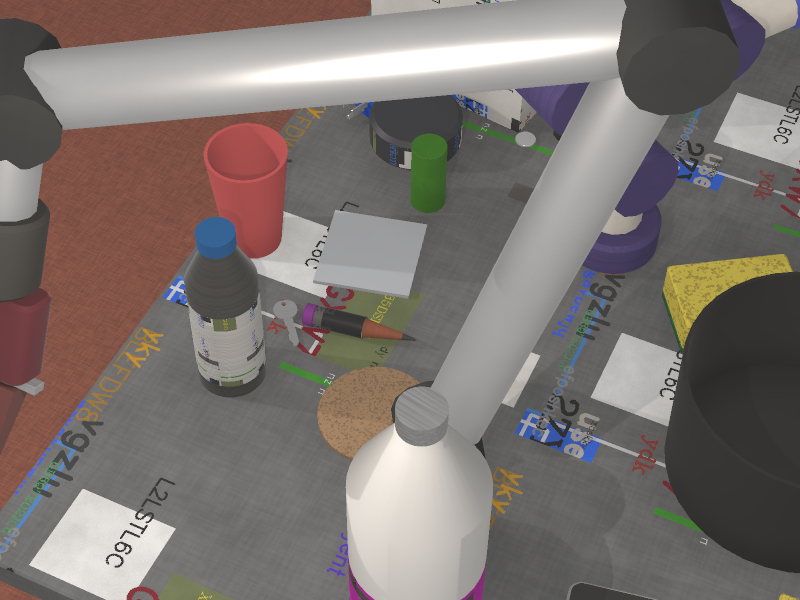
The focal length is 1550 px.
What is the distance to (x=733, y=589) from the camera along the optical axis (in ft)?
3.74

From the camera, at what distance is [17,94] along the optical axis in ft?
2.76

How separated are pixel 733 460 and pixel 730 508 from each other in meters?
0.06

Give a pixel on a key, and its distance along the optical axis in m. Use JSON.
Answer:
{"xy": [288, 318], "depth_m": 1.295}

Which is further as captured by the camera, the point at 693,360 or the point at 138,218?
the point at 138,218

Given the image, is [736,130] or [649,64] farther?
[736,130]

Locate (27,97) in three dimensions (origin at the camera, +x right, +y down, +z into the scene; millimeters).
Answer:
(-203, -110, 842)

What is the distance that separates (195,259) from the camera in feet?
3.78

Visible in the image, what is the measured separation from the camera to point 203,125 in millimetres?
2592

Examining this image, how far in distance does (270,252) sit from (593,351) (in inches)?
11.50

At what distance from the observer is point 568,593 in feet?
3.70

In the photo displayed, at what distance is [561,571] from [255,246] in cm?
39.0

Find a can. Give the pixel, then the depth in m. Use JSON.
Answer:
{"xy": [413, 123], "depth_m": 1.397}

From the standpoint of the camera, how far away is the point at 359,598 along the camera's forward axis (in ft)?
3.21

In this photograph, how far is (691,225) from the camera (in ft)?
4.49

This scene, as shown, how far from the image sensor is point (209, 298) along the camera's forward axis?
1153 millimetres

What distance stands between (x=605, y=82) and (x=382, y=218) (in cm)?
58.1

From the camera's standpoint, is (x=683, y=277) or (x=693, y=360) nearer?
(x=693, y=360)

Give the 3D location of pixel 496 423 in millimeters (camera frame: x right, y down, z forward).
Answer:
(77, 98, 1232)
